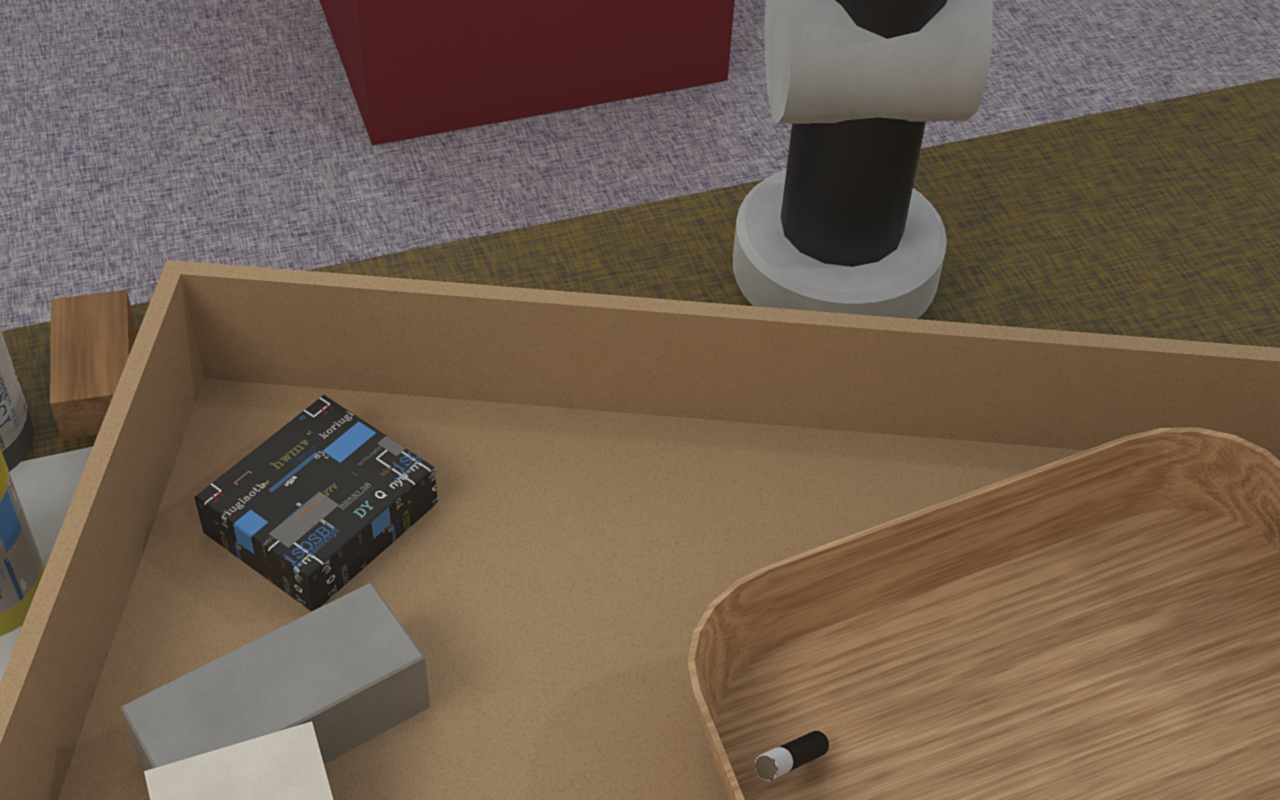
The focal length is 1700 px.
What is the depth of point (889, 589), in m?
0.738
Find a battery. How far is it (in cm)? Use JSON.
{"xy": [791, 755], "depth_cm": 66.6}
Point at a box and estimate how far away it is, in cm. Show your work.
Location: (317, 501)
Endpoints: (245, 562), (387, 436)
Size in pixels = sqrt((387 - 245)**2 + (562 - 436)**2) = 190 px
Real size ~ 8.6 cm
Distance = focal length * real size / size in pixels = 1700 * 8.6 / 190 = 76.9 cm
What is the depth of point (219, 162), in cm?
200.2
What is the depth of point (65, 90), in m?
2.085
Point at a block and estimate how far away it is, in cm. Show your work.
Location: (291, 685)
Endpoints: (159, 766), (412, 640)
Size in pixels = sqrt((412 - 159)**2 + (766 - 640)**2) = 283 px
Real size ~ 11.0 cm
Distance = focal length * real size / size in pixels = 1700 * 11.0 / 283 = 66.1 cm
